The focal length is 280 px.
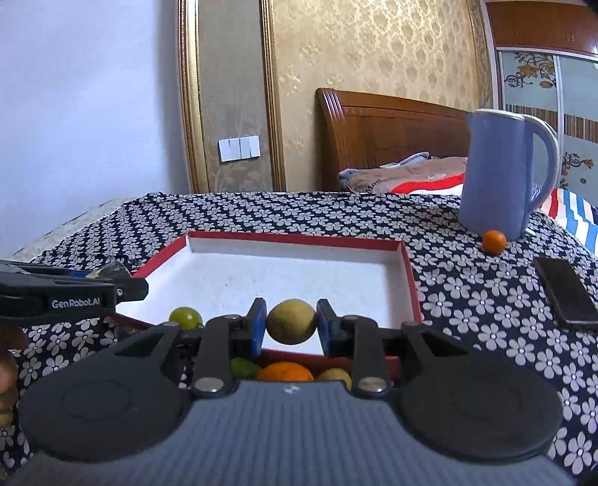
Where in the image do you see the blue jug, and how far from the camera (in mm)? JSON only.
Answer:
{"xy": [505, 176], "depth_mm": 379}

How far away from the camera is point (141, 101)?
3.020 ft

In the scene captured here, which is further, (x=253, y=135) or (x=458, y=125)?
(x=458, y=125)

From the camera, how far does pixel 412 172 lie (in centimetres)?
125.4

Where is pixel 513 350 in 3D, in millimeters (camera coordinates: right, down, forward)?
(221, 113, 191)

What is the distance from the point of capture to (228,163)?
1112 mm

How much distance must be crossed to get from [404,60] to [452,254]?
5.514 feet

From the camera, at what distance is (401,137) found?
4.811ft

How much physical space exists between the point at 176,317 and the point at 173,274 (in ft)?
0.447

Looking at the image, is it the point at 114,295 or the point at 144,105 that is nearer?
the point at 114,295

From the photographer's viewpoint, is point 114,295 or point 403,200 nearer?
point 114,295

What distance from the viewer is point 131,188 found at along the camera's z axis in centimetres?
100.9

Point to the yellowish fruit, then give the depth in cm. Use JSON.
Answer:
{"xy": [292, 326], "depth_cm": 12.8}

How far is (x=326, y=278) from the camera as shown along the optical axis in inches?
13.47

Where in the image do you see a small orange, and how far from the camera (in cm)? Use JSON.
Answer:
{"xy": [494, 241], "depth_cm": 35.7}

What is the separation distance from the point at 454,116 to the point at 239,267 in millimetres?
2180

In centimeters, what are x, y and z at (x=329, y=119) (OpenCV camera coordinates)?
(18.3, -55.5, 123.1)

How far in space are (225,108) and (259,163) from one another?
28.7 centimetres

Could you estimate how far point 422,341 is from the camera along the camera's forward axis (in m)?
0.073

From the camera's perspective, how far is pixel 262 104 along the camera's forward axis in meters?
1.099
